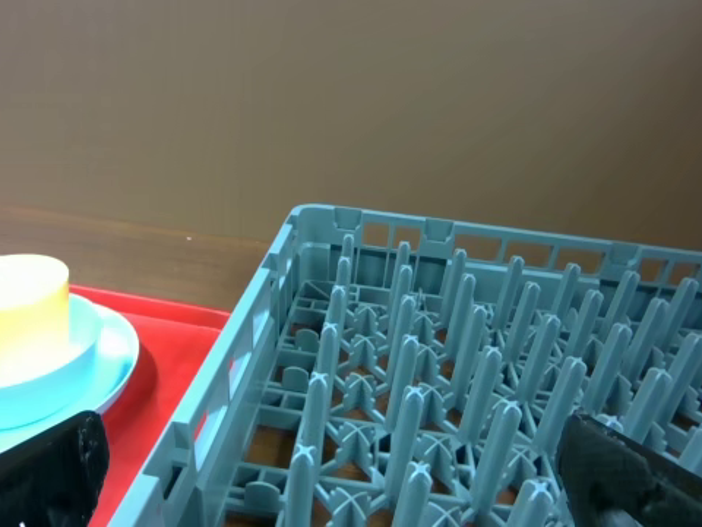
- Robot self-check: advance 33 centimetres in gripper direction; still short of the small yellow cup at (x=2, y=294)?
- No
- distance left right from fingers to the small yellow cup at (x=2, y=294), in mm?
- Left: 218 millimetres
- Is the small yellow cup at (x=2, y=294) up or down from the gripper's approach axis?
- Down
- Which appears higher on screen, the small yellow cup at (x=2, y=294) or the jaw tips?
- The small yellow cup at (x=2, y=294)
